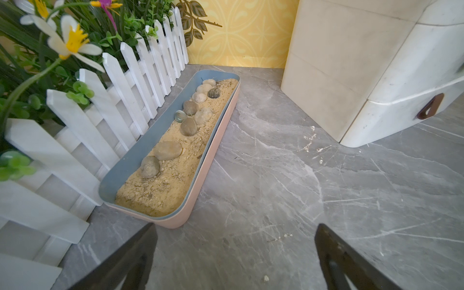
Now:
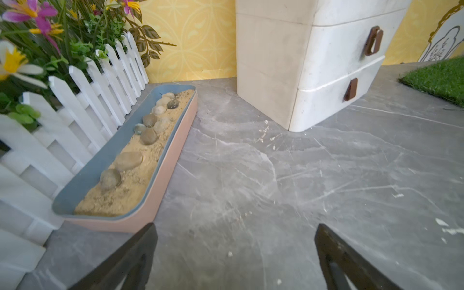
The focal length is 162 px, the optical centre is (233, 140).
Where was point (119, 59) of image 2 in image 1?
[165, 36]
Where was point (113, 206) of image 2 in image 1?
[153, 200]
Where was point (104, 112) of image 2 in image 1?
[147, 93]
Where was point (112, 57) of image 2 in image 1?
[159, 34]
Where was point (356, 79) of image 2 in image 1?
[442, 95]
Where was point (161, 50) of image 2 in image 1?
[205, 30]
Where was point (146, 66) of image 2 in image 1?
[187, 45]
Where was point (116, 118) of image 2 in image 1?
[157, 99]
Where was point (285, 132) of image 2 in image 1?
[335, 145]
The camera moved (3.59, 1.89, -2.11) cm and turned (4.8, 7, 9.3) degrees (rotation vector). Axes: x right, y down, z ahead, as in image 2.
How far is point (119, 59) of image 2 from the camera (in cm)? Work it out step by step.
Match in image 1: (165, 36)
Lens distortion: small, but non-square pixels can throw off triangulation
Depth by eye ~ 34.7 cm
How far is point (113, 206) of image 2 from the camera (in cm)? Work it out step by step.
Match in image 1: (153, 200)
Lens distortion: small
With the camera's turn undone = (153, 200) rotated by (-4.8, -7, -9.3) degrees = (136, 236)
Disparity in y = 236 - 206 = 30 px
Pixels from centre = 236 - 140 = 96 px
Depth = (focal length * move down - pixels from centre * move ahead) / disparity = (162 * 1.89 - 96 * (-2.11)) / 30 = (306.18 - (-202.56)) / 30 = 508.74 / 30 = 17.0 cm
